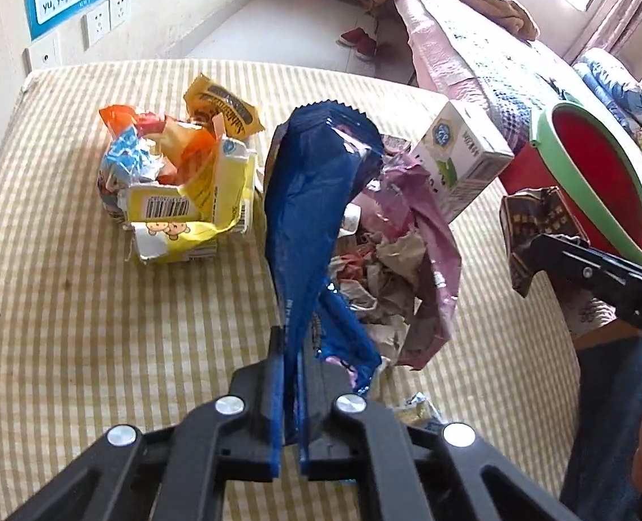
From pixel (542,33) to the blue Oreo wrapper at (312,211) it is 316.9 cm.
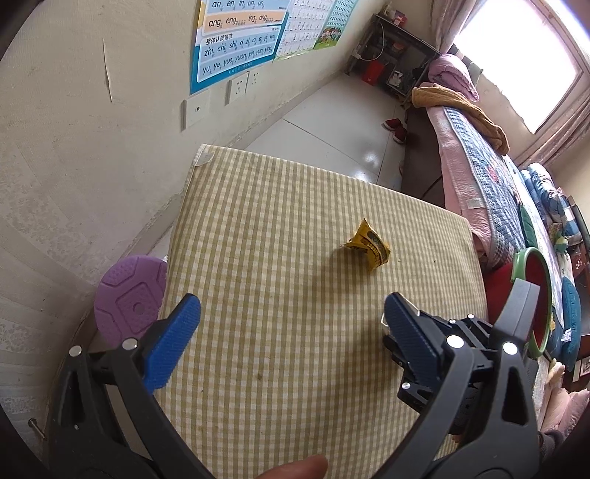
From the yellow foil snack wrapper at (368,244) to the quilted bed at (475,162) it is 66.4 cm.
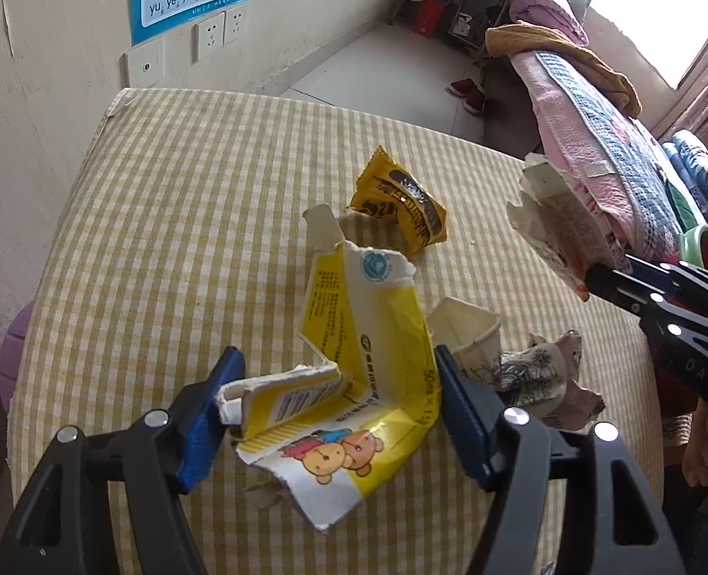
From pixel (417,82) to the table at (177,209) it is 145.7 cm.
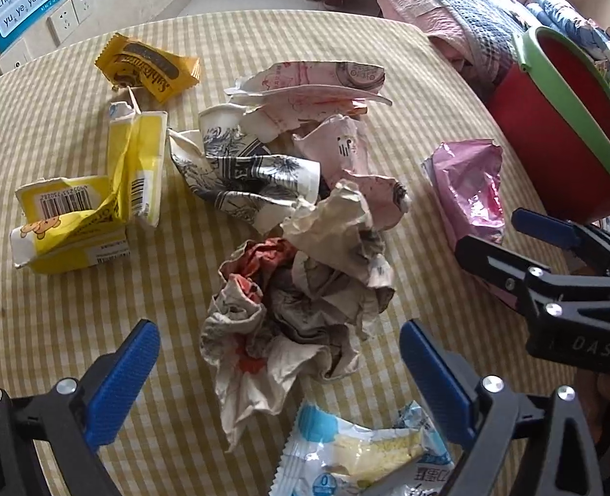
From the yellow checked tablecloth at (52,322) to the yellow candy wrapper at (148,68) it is 16.4 cm.
